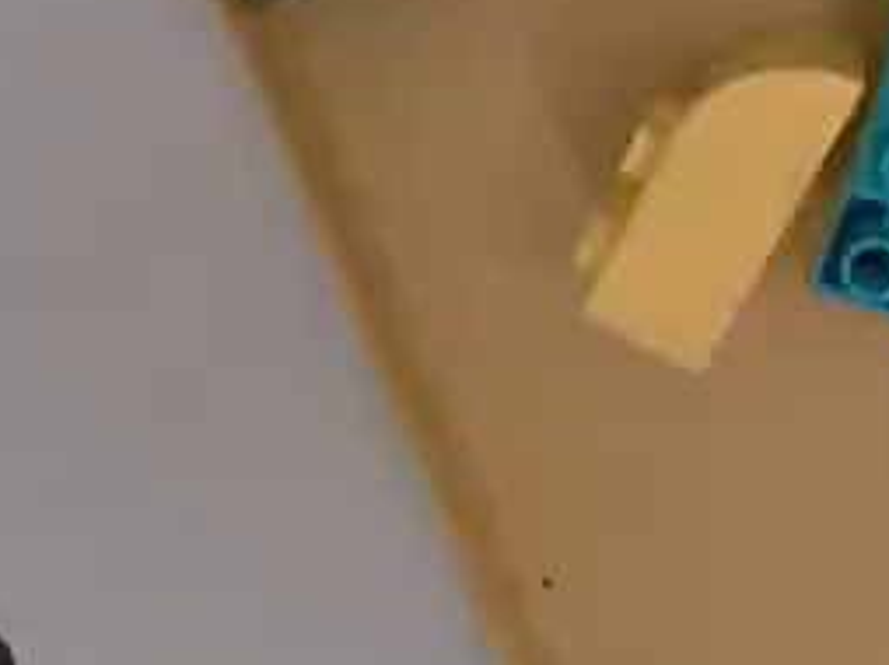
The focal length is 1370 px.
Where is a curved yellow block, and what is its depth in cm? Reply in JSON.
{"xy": [722, 162], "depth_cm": 19.0}
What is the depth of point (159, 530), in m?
0.279
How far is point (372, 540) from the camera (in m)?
0.265
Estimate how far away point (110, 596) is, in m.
0.288
